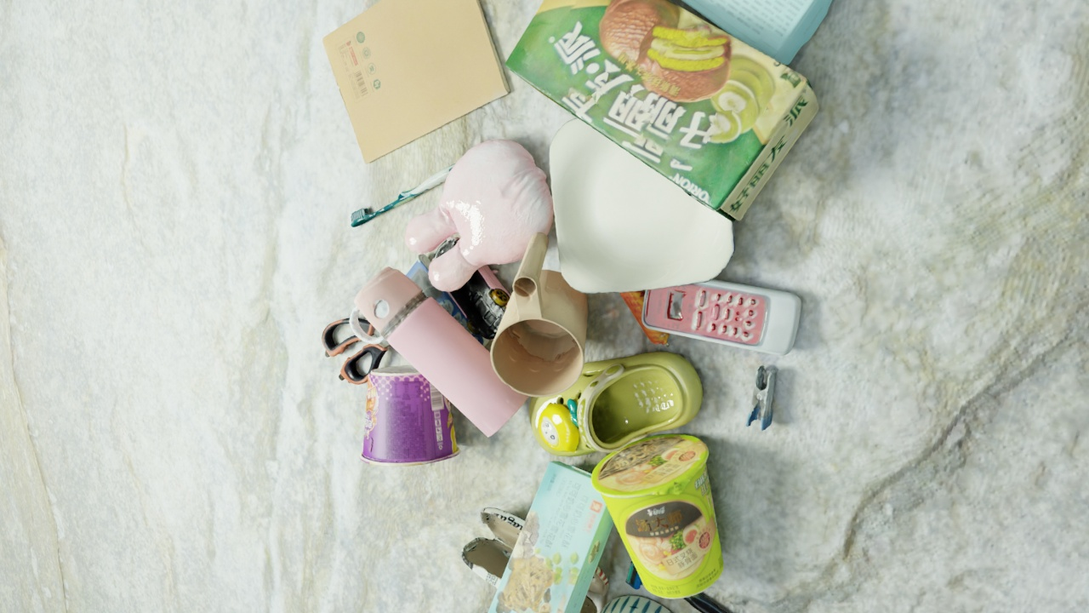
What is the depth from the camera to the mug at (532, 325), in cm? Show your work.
Opposite edges: (547, 235), (498, 376)
Actual span parallel to the image plane ≈ 13.9 cm
Span in the image = sqrt((547 - 498)^2 + (376 - 235)^2) = 149 px
Focal length ≈ 780 px
Distance = focal length * actual span / span in the image = 780 * 13.9 / 149 = 72.8 cm
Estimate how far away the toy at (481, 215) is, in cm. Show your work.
Opposite edges: (429, 277), (543, 171)
Actual span parallel to the image plane ≈ 15.5 cm
Span in the image = sqrt((543 - 429)^2 + (277 - 171)^2) = 156 px
Distance = focal length * actual span / span in the image = 780 * 15.5 / 156 = 77.5 cm
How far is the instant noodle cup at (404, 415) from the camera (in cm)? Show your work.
Opposite edges: (409, 366), (409, 464)
Actual span parallel to the image plane ≈ 10.9 cm
Span in the image = 464 - 366 = 98 px
Distance = focal length * actual span / span in the image = 780 * 10.9 / 98 = 86.8 cm
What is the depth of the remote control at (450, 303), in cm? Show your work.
Opposite edges: (412, 265), (489, 341)
Actual span parallel to the image plane ≈ 11.9 cm
Span in the image = sqrt((489 - 412)^2 + (341 - 265)^2) = 108 px
Distance = focal length * actual span / span in the image = 780 * 11.9 / 108 = 85.9 cm
